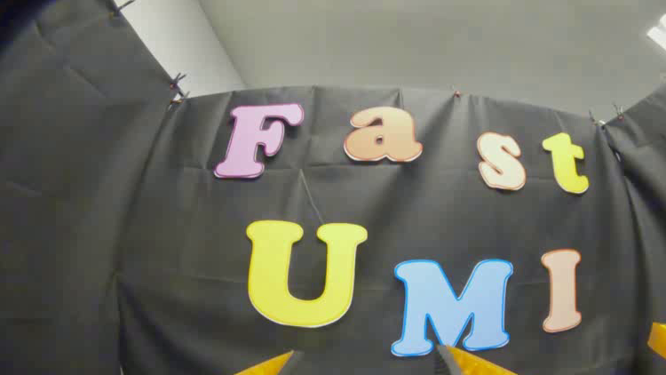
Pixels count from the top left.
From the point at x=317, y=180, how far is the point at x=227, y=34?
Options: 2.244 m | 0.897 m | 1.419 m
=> 2.244 m
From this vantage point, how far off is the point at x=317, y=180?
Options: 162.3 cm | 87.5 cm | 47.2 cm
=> 87.5 cm
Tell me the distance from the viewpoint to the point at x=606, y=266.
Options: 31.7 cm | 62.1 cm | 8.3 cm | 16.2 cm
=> 62.1 cm
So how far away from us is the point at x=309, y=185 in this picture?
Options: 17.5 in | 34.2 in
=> 34.2 in
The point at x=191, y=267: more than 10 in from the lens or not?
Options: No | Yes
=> Yes
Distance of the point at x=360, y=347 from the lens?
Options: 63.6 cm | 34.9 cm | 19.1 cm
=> 63.6 cm
